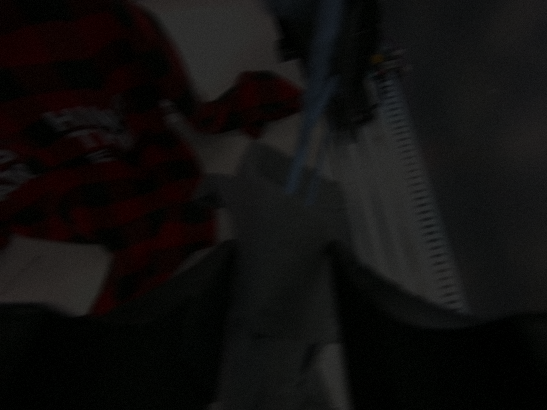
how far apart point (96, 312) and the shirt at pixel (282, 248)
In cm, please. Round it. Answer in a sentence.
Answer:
Measured point to point, point (96, 312) and the shirt at pixel (282, 248) are 48 cm apart.
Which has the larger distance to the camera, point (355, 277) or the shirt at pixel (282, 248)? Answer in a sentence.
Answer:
Of point (355, 277) and the shirt at pixel (282, 248), the more distant from the viewpoint is the shirt at pixel (282, 248).
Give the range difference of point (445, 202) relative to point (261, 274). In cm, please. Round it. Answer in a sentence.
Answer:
The difference in camera distance, point (445, 202) minus point (261, 274), is 36 cm.
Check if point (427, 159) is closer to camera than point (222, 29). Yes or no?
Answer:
yes
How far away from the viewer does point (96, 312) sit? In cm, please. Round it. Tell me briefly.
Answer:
The camera is separated from point (96, 312) by 50 cm.
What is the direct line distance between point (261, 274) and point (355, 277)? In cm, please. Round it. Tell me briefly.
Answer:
The distance of point (261, 274) from point (355, 277) is about 5 cm.
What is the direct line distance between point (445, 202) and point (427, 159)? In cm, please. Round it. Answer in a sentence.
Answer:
A string stretched from point (445, 202) to point (427, 159) would measure 7 cm.
